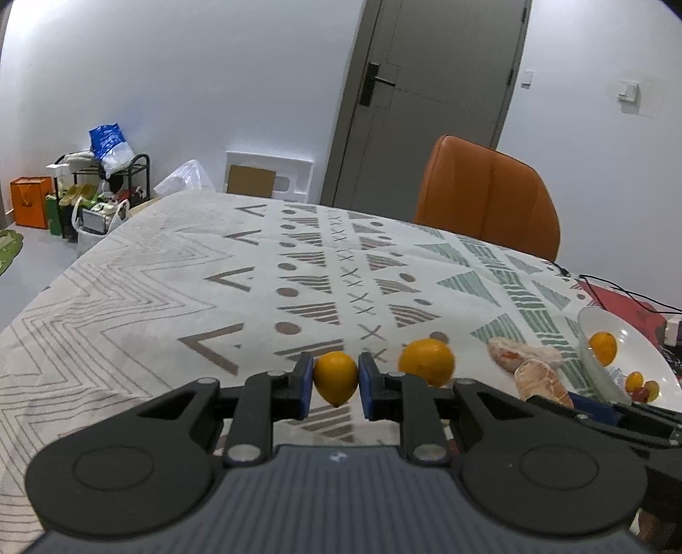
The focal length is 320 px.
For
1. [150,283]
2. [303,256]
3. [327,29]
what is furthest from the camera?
[327,29]

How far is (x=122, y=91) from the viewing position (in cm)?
121.3

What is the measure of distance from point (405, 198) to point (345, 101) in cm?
62.4

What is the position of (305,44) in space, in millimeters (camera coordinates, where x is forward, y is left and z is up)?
(1220, 160, 1182)

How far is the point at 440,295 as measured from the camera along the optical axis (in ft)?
1.04

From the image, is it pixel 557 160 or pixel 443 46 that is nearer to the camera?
pixel 557 160

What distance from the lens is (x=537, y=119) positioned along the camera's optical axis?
1.16 metres

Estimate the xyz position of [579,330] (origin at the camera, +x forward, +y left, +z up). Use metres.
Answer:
(0.257, -0.252, -0.048)

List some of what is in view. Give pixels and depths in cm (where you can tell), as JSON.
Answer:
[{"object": "black cable", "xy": [618, 290]}, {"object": "small yellow-orange fruit", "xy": [336, 378], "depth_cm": 13.1}, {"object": "orange", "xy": [427, 361], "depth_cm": 19.4}]

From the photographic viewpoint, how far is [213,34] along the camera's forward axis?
1133 millimetres

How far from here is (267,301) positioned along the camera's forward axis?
0.25 m

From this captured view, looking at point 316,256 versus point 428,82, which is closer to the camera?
point 316,256

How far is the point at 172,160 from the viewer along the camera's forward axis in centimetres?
148.5

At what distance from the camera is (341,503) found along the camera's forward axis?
0.149 ft

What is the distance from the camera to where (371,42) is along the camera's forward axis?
1223 mm

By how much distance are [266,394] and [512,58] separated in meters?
2.00

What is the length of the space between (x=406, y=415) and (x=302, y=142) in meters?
1.64

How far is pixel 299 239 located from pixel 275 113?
1358 millimetres
